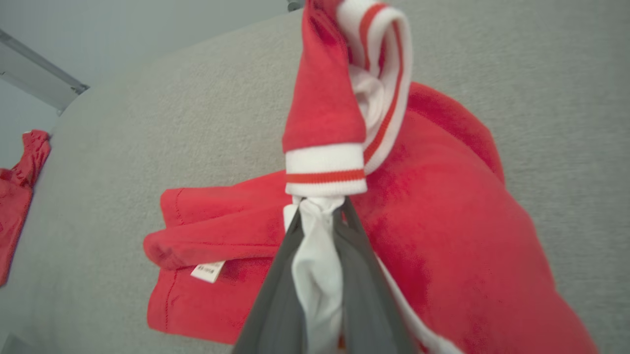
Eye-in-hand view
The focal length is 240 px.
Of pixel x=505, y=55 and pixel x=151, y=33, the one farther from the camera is pixel x=151, y=33.
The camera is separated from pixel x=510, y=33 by 0.202 meters.
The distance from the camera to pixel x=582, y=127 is 0.155 meters.
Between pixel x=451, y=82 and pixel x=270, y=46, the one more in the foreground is pixel x=451, y=82.
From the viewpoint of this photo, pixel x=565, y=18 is 0.193 meters away.
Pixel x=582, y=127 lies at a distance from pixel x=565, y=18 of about 0.114 meters.
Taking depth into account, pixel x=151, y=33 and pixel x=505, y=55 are 0.723 meters apart.
